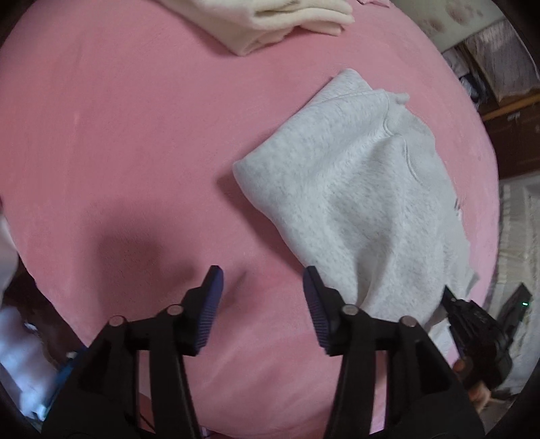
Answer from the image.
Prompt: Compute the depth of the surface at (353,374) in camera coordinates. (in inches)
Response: 1.8 inches.

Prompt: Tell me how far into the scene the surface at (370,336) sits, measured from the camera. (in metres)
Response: 0.059 metres.

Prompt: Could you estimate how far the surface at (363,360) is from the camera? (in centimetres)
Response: 5.0 centimetres.

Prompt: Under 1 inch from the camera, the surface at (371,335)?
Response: No.

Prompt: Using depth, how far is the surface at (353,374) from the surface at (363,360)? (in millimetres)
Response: 7 millimetres.

